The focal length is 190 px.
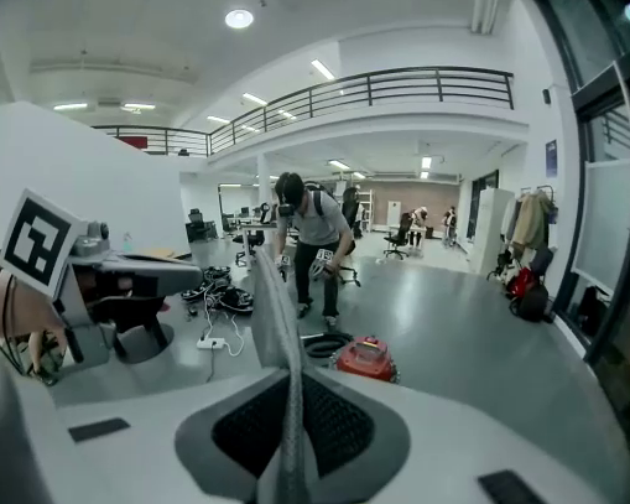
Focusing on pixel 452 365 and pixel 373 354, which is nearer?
pixel 373 354

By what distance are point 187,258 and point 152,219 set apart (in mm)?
1255

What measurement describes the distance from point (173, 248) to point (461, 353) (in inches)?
203.95

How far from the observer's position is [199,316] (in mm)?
1642

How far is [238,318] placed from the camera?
1.65 metres

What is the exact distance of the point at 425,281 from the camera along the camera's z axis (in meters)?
2.59

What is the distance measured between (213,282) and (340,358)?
208.0 cm

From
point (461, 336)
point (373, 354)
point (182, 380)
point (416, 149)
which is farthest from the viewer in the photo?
point (416, 149)

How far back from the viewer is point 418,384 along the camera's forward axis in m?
0.95

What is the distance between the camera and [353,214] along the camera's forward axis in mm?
2439

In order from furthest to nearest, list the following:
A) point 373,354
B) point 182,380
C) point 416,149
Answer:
point 416,149, point 182,380, point 373,354

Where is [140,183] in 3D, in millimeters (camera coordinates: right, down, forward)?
(-3380, -1463, 2711)

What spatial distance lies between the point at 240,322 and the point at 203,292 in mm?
778

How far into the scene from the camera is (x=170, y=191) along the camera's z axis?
3398mm

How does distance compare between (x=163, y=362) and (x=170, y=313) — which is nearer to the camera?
(x=163, y=362)

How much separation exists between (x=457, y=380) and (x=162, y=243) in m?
5.11

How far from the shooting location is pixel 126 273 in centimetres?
11.1

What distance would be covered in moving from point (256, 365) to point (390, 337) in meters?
1.10

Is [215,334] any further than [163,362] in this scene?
Yes

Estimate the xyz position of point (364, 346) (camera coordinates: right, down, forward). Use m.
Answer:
(0.231, 0.419, 0.767)

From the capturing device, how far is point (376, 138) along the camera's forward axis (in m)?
3.56

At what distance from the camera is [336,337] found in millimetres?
1318

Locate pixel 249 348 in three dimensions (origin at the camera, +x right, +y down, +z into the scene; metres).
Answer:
(-0.503, 0.747, 1.264)
